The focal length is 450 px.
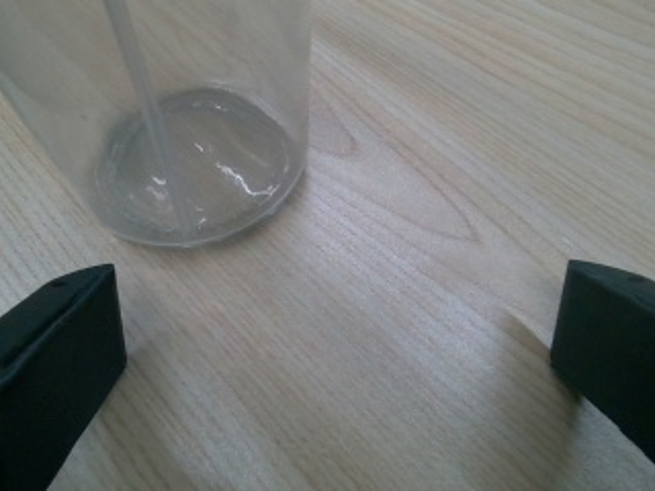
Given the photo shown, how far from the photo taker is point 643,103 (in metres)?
0.14

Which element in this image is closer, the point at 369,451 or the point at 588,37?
the point at 369,451

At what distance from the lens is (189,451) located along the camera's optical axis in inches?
3.34

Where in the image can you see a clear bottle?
(189, 123)

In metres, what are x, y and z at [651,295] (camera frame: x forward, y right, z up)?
(0.071, 0.049, -0.008)

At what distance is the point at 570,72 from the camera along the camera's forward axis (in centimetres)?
14.5

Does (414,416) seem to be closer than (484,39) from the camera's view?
Yes

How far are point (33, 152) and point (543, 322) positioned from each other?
0.453 ft

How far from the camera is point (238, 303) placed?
0.330 feet

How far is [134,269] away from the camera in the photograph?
0.338ft

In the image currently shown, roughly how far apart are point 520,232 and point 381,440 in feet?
0.20

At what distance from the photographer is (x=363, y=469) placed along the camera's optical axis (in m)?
0.09

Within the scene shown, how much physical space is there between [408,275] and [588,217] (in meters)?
0.05

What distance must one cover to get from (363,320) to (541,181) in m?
0.06

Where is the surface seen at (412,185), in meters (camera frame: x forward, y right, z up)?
(0.120, 0.022, 0.016)

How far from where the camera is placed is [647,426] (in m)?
0.07

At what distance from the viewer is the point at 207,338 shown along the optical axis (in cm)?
9.6

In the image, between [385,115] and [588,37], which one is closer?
[385,115]
